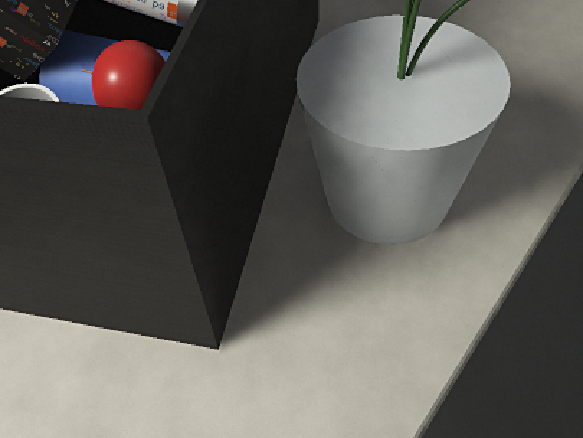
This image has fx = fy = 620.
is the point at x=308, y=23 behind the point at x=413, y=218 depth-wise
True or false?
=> True
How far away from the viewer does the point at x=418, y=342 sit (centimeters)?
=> 43.3 cm
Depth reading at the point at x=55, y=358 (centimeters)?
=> 43.7 cm
